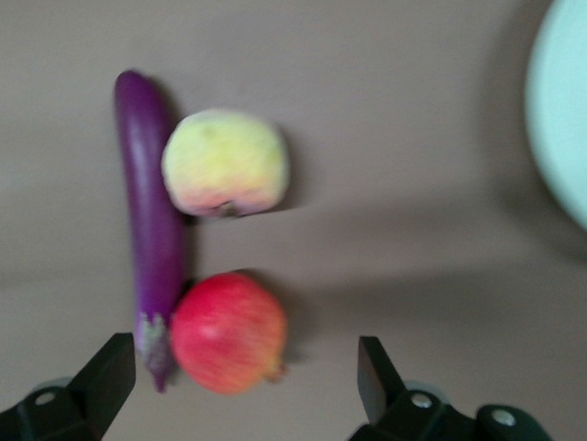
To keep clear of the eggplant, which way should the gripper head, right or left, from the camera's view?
Right

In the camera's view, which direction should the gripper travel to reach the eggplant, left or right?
Left

